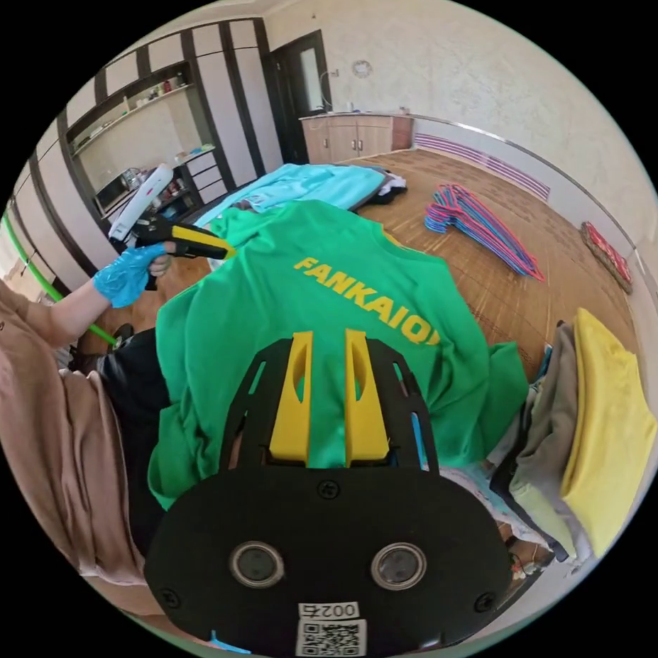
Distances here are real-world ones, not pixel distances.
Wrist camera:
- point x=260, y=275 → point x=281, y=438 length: 39.6 cm
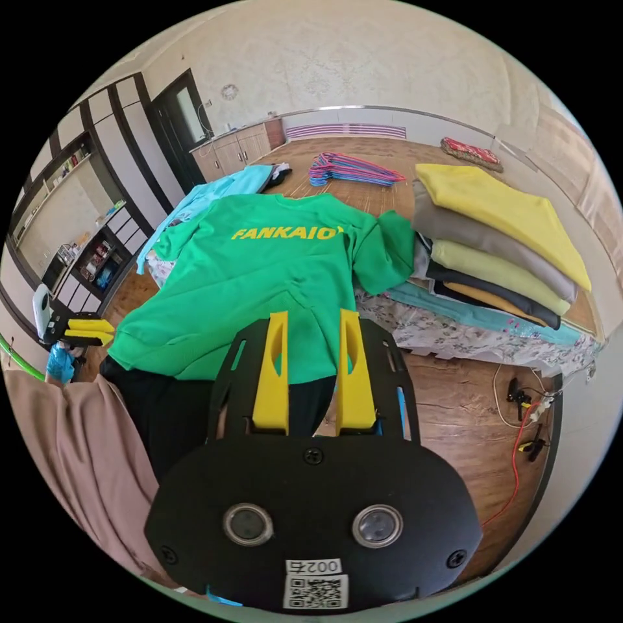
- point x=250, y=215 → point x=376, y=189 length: 48.3 cm
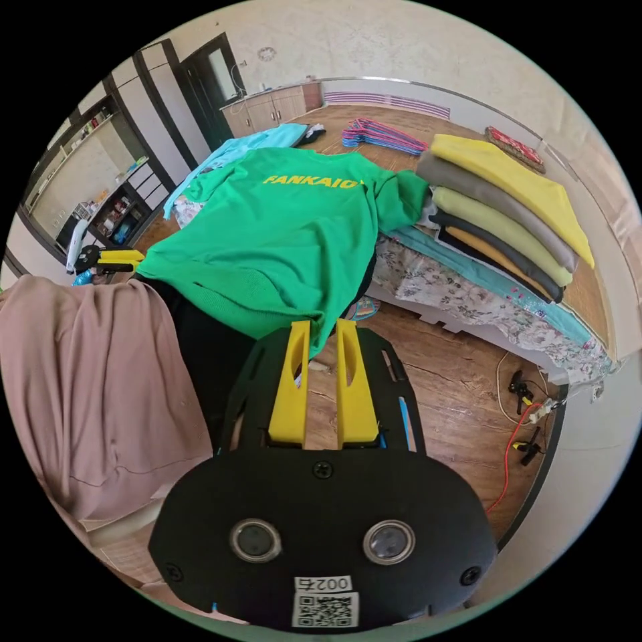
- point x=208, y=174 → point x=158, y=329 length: 81.6 cm
